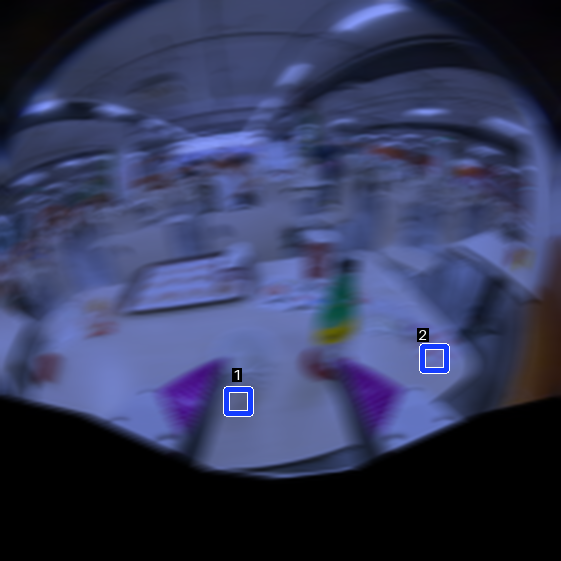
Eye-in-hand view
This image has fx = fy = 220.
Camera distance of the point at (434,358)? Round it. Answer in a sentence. Its depth is about 0.35 meters.
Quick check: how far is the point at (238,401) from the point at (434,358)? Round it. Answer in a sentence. The distance is about 0.40 meters.
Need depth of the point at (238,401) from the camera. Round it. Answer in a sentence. It's 0.32 meters away.
